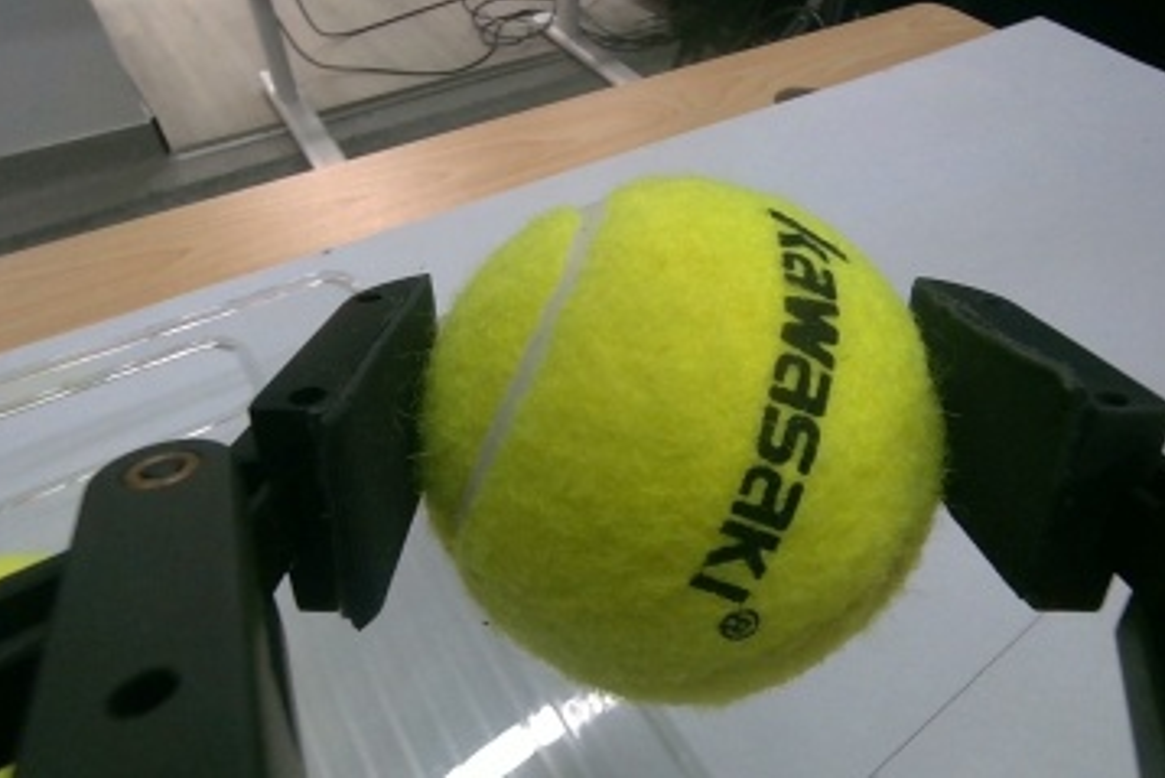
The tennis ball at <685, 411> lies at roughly 75 millimetres from the camera.
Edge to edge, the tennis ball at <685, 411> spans 66 millimetres.
